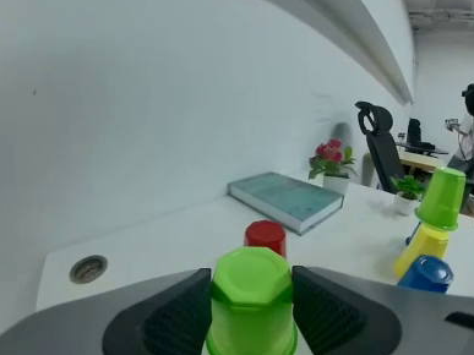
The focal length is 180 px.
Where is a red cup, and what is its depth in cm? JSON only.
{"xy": [265, 233], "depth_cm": 21.2}
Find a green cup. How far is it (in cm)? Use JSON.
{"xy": [250, 339], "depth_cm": 8.6}
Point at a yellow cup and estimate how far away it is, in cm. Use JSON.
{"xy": [419, 245], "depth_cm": 19.2}
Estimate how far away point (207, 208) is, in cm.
42.7
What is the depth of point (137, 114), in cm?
30.7
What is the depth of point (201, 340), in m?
0.08
